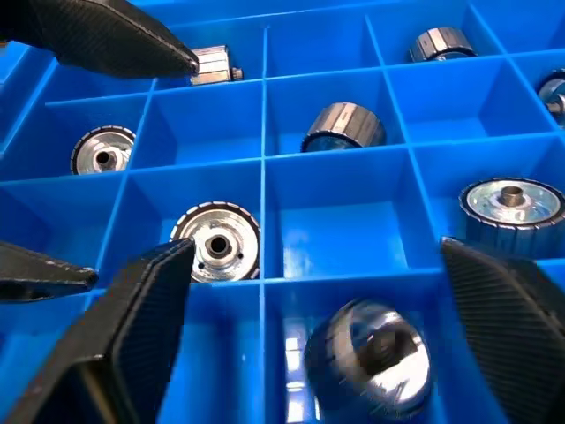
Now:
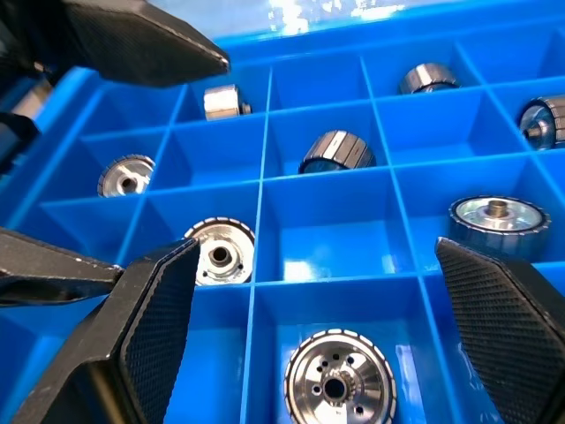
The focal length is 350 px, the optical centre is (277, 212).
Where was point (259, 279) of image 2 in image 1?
[267, 275]
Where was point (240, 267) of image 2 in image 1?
[240, 256]
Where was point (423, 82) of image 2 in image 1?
[437, 49]
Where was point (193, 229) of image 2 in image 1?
[186, 215]
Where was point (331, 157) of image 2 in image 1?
[341, 133]
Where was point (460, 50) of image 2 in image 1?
[478, 13]
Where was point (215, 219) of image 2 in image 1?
[211, 203]
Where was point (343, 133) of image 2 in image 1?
[353, 106]
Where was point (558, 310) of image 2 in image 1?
on the gripper
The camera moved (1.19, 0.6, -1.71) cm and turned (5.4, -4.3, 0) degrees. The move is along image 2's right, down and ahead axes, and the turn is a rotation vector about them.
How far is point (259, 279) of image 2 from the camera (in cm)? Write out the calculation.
In image 1: (267, 275)
Lens distortion: small
Without the rotation = (267, 275) rotated by (-5.4, 4.3, 0) degrees = (293, 310)
Shift in x = 293 - 259 = 34 px
Pixels from centre = 293 - 277 = 16 px
Depth = (focal length × move right - pixels from centre × move ahead) / shift = (350 × 1.19 - 16 × (-1.71)) / 34 = (416.5 - (-27.36)) / 34 = 443.86 / 34 = 13.1 cm
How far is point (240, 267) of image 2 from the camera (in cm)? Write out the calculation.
In image 1: (240, 256)
Lens distortion: small
Without the rotation = (240, 256) rotated by (-5.4, 4.3, 0) degrees = (266, 290)
Shift in x = 266 - 240 = 26 px
Pixels from centre = 266 - 277 = -11 px
Depth = (focal length × move right - pixels from centre × move ahead) / shift = (350 × 1.19 - (-11) × (-1.71)) / 26 = (416.5 - 18.81) / 26 = 397.69 / 26 = 15.3 cm
